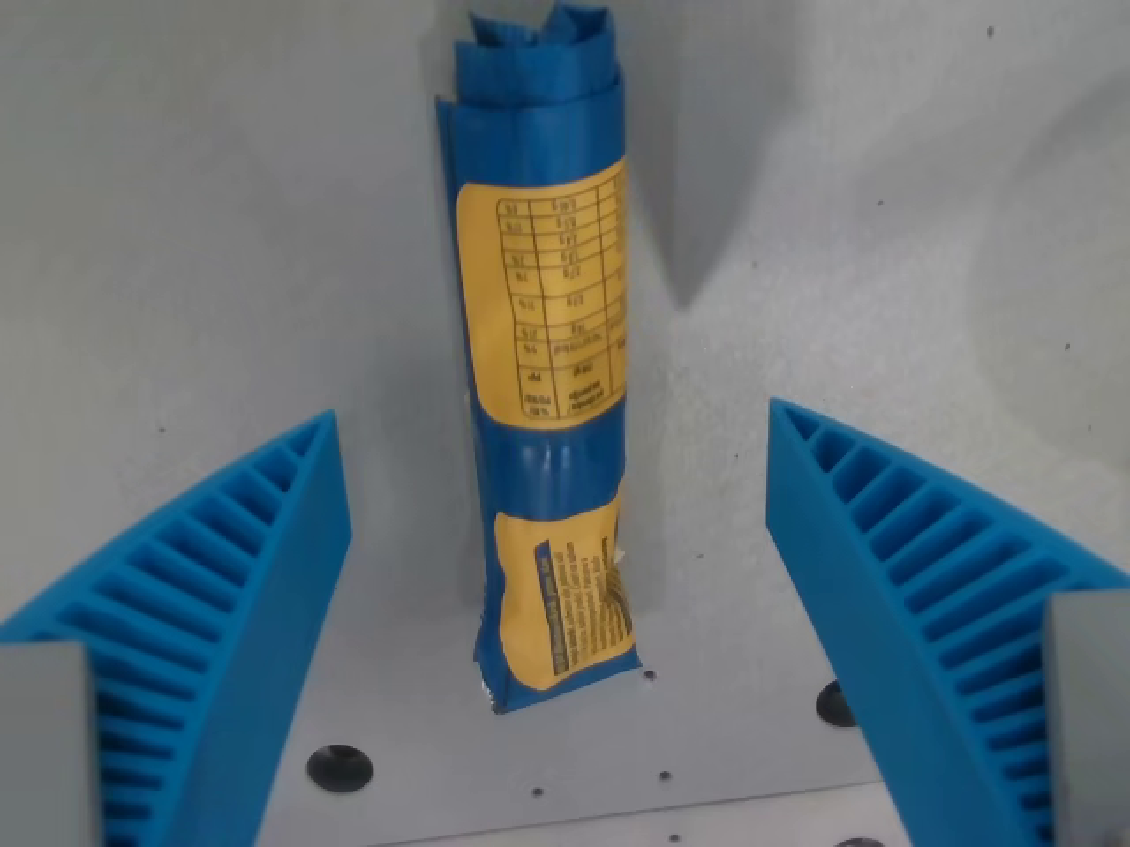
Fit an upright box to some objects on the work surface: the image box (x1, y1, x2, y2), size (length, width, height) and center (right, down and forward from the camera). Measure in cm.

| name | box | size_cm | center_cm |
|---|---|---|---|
| rolled blue plastic package | [438, 5, 639, 713] | [15.1, 3.5, 3.4] | [-0.4, -0.6, 22.7] |

